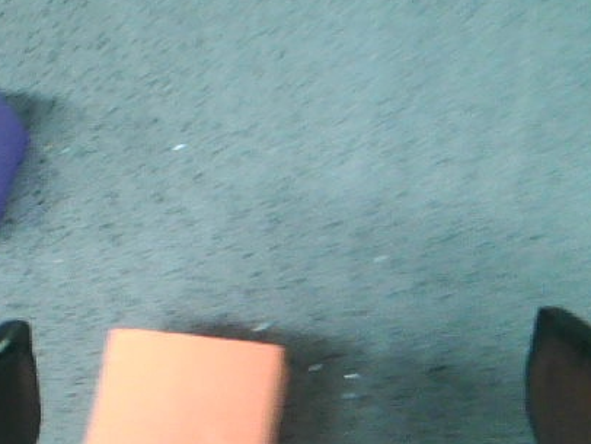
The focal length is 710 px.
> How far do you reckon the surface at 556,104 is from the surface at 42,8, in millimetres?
263 millimetres
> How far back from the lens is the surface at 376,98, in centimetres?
34.6 centimetres
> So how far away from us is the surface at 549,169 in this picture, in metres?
0.333 metres
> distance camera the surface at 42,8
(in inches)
14.4 inches
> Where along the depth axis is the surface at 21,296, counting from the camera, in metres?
0.313 metres
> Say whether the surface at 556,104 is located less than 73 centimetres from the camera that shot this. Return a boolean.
true
